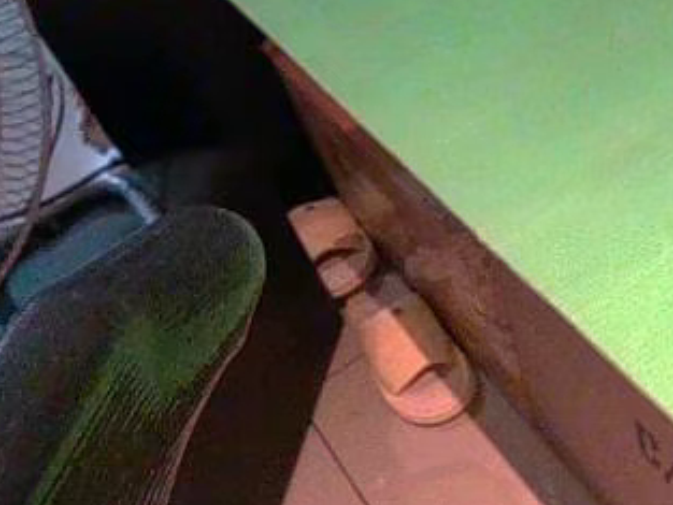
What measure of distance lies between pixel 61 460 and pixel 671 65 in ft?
1.21

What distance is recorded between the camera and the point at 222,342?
97 millimetres

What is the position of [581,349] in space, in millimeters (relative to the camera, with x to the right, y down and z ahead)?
(88, 35, 311)

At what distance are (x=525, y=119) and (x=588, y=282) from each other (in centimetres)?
9.9

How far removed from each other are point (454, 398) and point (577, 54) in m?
0.57

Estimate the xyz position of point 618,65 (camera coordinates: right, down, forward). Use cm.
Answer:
(12.9, -8.5, 39.0)

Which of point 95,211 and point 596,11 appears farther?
point 95,211

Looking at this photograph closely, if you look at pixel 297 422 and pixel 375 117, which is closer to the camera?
pixel 375 117

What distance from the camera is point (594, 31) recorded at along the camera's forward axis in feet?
1.35

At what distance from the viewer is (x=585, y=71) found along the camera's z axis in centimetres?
39.3

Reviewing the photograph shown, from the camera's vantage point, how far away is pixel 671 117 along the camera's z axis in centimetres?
35.5

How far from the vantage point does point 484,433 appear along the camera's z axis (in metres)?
0.91

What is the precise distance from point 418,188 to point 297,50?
132 mm

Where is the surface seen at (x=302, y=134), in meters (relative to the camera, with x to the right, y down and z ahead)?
(-0.039, -0.141, 1.064)

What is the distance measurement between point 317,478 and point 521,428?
0.22 metres

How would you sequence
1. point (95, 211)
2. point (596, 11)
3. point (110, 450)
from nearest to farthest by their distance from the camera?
1. point (110, 450)
2. point (596, 11)
3. point (95, 211)

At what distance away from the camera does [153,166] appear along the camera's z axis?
0.86 metres

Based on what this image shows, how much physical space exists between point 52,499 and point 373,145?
0.36 m

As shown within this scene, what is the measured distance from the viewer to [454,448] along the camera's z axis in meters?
0.91

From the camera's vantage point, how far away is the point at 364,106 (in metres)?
0.42

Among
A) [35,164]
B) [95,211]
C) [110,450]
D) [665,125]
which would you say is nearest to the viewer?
[110,450]

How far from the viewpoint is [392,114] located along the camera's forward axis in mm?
412

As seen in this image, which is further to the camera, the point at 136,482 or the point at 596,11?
the point at 596,11
